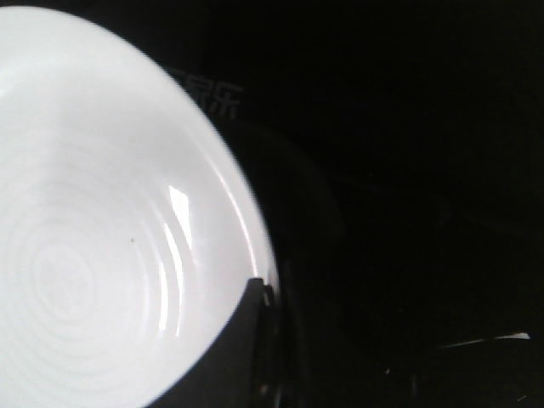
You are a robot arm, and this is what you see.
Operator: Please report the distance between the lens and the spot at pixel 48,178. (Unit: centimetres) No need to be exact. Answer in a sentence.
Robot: From the viewpoint of this photo, the spot at pixel 48,178 is 14 centimetres away.
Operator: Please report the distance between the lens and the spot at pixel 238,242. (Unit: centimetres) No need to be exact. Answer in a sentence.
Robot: From the viewpoint of this photo, the spot at pixel 238,242 is 12 centimetres away.
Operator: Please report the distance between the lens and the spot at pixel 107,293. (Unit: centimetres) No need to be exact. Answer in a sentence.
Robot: From the viewpoint of this photo, the spot at pixel 107,293 is 14 centimetres away.
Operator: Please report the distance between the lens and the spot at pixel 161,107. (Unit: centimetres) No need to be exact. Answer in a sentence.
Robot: From the viewpoint of this photo, the spot at pixel 161,107 is 13 centimetres away.
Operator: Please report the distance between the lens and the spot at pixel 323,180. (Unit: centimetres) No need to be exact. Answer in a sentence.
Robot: From the viewpoint of this photo, the spot at pixel 323,180 is 17 centimetres away.
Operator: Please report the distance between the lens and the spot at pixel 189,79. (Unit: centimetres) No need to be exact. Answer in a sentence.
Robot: From the viewpoint of this photo, the spot at pixel 189,79 is 19 centimetres away.
